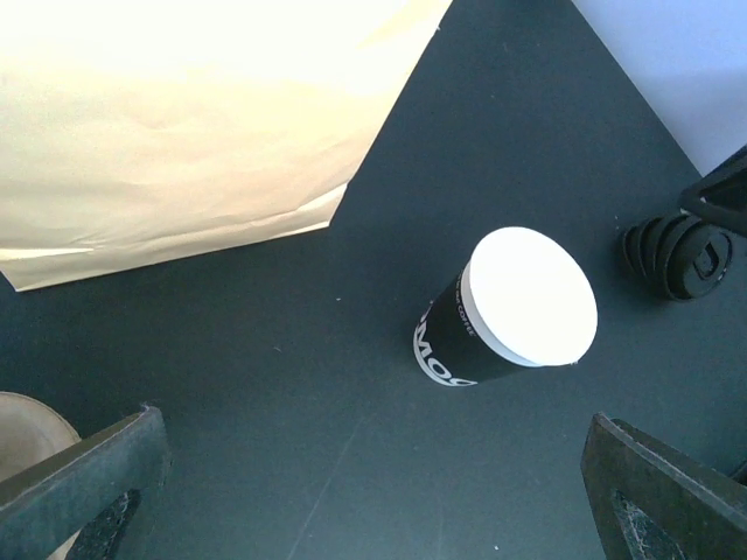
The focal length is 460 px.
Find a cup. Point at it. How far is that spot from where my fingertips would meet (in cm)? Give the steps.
Where the fingertips would meet: pixel (377, 442), depth ≈ 9.6 cm
Cup: pixel (517, 312), depth ≈ 25.8 cm
Forward = object depth - fingertip depth = 25.8 - 9.6 = 16.2 cm
Right of the fingertips ≈ 8.0 cm
Down from the fingertips ≈ -1.7 cm
Distance = sqrt(forward^2 + right^2 + down^2) = sqrt(16.2^2 + 8.0^2 + (-1.7)^2) = 18.1 cm
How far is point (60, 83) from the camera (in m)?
0.149
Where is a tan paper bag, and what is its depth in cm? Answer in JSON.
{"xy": [172, 128], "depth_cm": 18.6}
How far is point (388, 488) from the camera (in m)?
0.298
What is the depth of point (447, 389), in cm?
34.5
